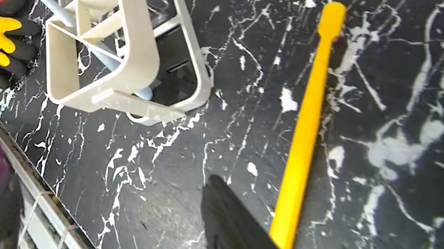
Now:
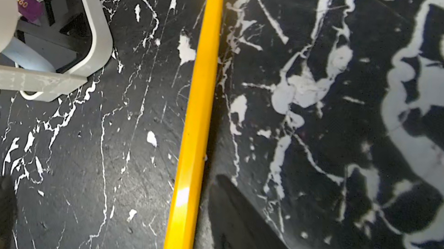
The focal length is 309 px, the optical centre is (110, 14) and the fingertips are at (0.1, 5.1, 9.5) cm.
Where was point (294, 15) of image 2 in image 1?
[391, 88]
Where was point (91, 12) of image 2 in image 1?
[201, 57]
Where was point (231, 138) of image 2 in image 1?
[328, 180]
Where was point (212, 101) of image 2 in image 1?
[313, 147]
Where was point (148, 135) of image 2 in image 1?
[248, 166]
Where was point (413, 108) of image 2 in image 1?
out of view
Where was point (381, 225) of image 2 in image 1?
out of view
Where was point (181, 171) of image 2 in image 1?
[282, 200]
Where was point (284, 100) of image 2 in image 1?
[379, 156]
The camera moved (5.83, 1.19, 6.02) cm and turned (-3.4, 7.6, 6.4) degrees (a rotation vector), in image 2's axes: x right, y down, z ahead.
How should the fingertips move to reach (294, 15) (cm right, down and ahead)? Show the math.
In image 1: (391, 88)
Lens distortion: small
With the camera's turn undone = (391, 88) rotated by (3.4, -7.6, -6.4) degrees = (326, 36)
Shift in x = 326 − 294 = 32 px
Pixels from centre = 326 − 110 = 216 px
Depth = (focal length × move right − pixels from centre × move ahead) ÷ shift = (309 × 5.83 − 216 × 6.02) ÷ 32 = (1801.47 − 1300.32) ÷ 32 = 501.15 ÷ 32 = 15.7 cm
Right of the camera = (x − centre x) × depth ÷ focal length = (294 − 110) × 15.7 ÷ 309 = 9.3 cm
Down from the camera = (y − centre y) × depth ÷ focal length = (15 − 14) × 15.7 ÷ 309 = 0.1 cm
From the fingertips = (right, down, depth) − fingertips = (9.3, 0.1, 15.7) − (0.1, 5.1, 9.5) = (9.2, -5.0, 6.2) cm
If I closed now, would that point be between the fingertips? no
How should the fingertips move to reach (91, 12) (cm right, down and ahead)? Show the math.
In image 1: (201, 57)
Lens distortion: small
With the camera's turn undone = (201, 57) rotated by (3.4, -7.6, -6.4) degrees = (161, 30)
Shift in x = 161 − 91 = 70 px
Pixels from centre = 161 − 110 = 51 px
Depth = (focal length × move right − pixels from centre × move ahead) ÷ shift = (309 × 5.83 − 51 × 6.02) ÷ 70 = (1801.47 − 307.02) ÷ 70 = 1494.45 ÷ 70 = 21.3 cm
Right of the camera = (x − centre x) × depth ÷ focal length = (91 − 110) × 21.3 ÷ 309 = -1.3 cm
Down from the camera = (y − centre y) × depth ÷ focal length = (12 − 14) × 21.3 ÷ 309 = -0.1 cm
From the fingertips = (right, down, depth) − fingertips = (-1.3, -0.1, 21.3) − (0.1, 5.1, 9.5) = (-1.4, -5.2, 11.8) cm
If I closed now, would that point be between the fingertips? no
